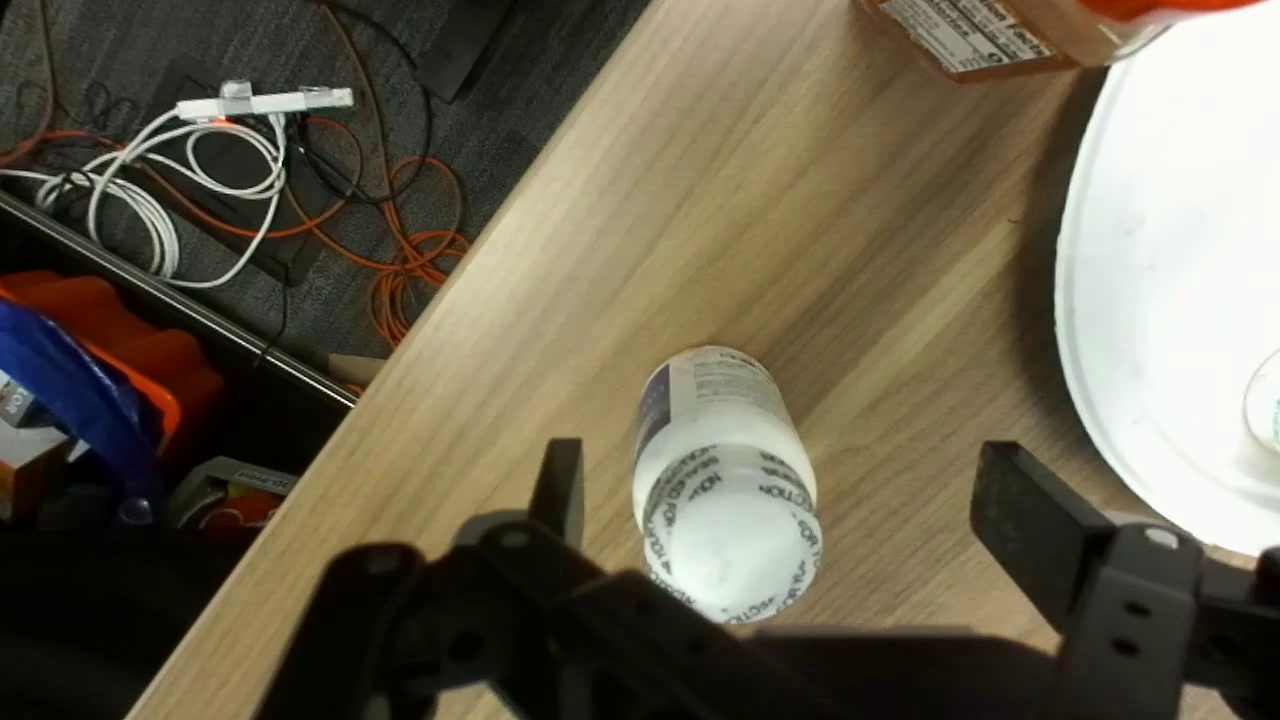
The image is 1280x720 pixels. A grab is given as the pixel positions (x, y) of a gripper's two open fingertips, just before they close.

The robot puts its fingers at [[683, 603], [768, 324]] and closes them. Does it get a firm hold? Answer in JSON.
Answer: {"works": true}

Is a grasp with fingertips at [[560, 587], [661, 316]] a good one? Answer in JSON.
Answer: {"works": false, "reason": "slips"}

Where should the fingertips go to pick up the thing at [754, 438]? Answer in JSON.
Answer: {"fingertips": [[591, 491], [849, 450]]}

